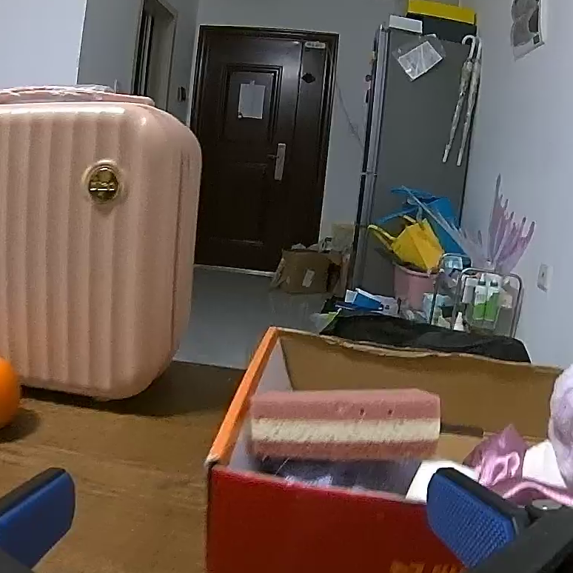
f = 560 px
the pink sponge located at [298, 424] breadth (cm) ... 4
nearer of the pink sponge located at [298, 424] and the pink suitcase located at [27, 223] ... pink sponge
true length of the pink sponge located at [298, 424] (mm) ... 99
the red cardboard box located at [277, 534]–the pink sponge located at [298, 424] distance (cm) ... 6
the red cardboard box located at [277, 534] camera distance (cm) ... 24
